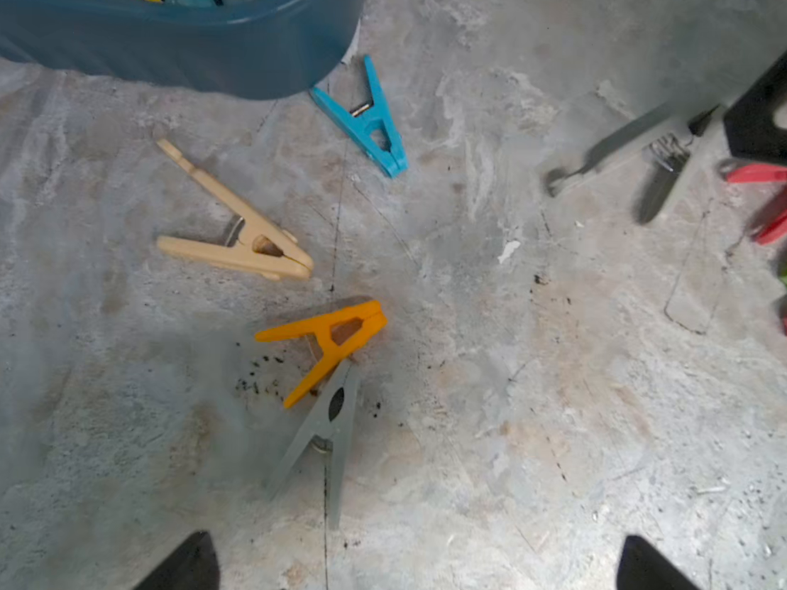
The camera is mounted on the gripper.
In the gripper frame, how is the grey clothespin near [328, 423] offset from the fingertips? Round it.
left 3 centimeters, down 3 centimeters, forward 7 centimeters
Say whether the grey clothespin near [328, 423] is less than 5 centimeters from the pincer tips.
no
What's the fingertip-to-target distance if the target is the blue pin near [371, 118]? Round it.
roughly 15 centimeters
